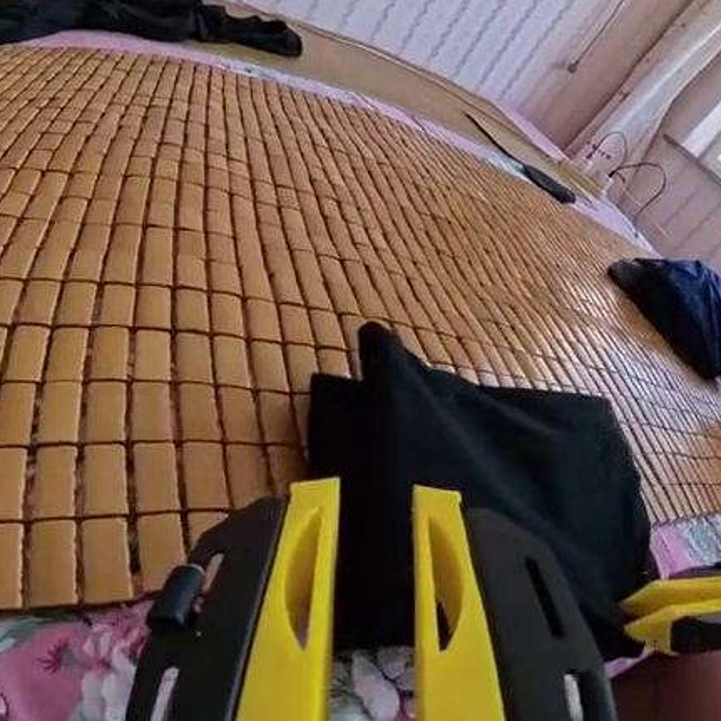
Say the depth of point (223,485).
9.4 in
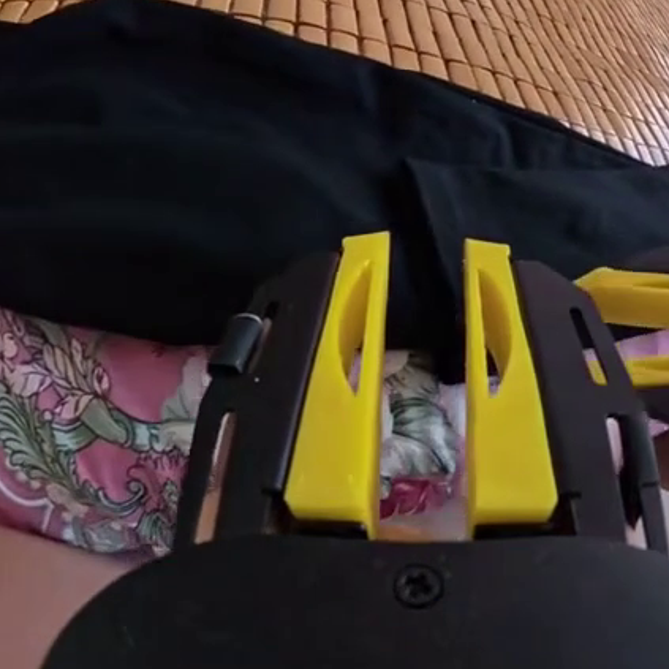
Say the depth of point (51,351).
7.9 in
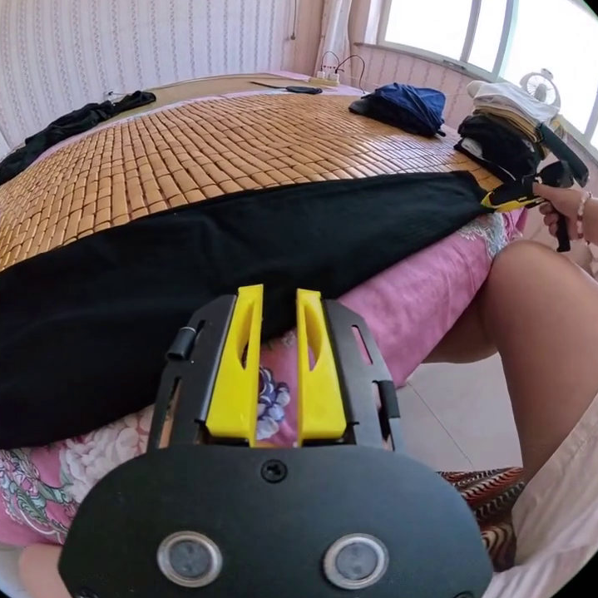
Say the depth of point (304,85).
39.1 in
